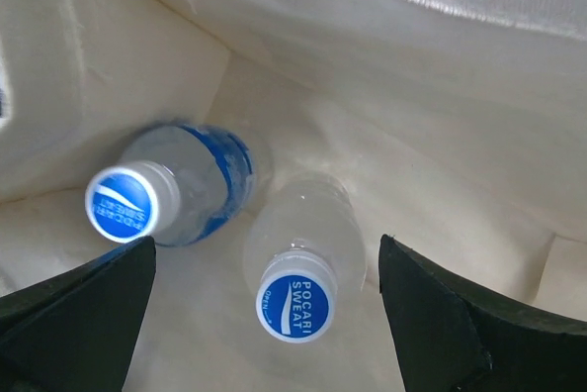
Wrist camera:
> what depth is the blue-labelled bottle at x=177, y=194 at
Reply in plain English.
Looking through the camera, the blue-labelled bottle at x=177, y=194 is about 16.1 cm away.
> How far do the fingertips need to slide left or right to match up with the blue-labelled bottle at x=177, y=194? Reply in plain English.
The TCP must translate sideways to align with the blue-labelled bottle at x=177, y=194, by 3.7 cm left.
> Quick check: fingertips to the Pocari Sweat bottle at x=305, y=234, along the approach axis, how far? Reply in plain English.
Measured along the approach axis, the fingertips are short of the Pocari Sweat bottle at x=305, y=234 by 1.9 cm.
